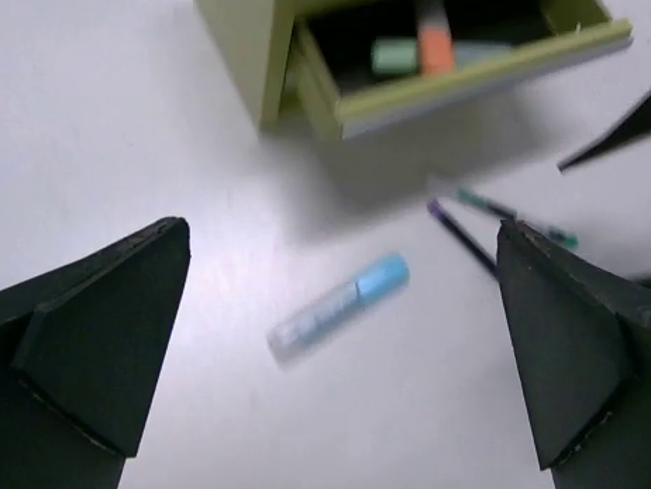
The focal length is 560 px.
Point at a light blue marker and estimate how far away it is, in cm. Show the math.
Pixel: (381, 279)
Opposite edges: (272, 350), (405, 263)
Size in the image = sqrt((405 - 272)^2 + (350 - 263)^2) = 159 px
Physical size ≈ 11.8 cm
Depth = focal length * physical size / size in the image = 560 * 11.8 / 159 = 41.6 cm
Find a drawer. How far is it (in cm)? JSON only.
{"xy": [534, 4], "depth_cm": 47.0}
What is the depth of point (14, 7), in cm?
44.9
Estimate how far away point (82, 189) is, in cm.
40.6
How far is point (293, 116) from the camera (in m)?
0.470
